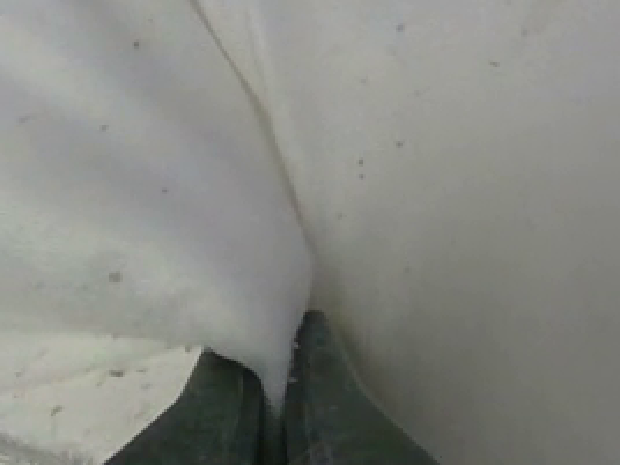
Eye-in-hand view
Q: How far does the camera sit from pixel (x=47, y=149) in millimeters?
A: Roughly 143 millimetres
Q: What distance is pixel (x=486, y=378) from the camera at in millimeters?
A: Roughly 150 millimetres
Q: How far into the scene is pixel (x=440, y=19), counting from the camera in millimeters?
A: Roughly 159 millimetres
Q: Guess how far pixel (x=283, y=246) is from the lens. Report lengths in millimeters.
A: Roughly 138 millimetres
Q: Distance of pixel (x=521, y=396) from the lens in millimeters?
A: Roughly 150 millimetres
Q: Camera distance of pixel (x=42, y=341) in millimeters?
A: Roughly 150 millimetres
Q: Find the depth of pixel (x=579, y=392). Report lengths in millimeters.
A: Roughly 150 millimetres
Q: Can you estimate how far pixel (x=47, y=149) is from pixel (x=42, y=341) in millimeters?
A: Roughly 29 millimetres
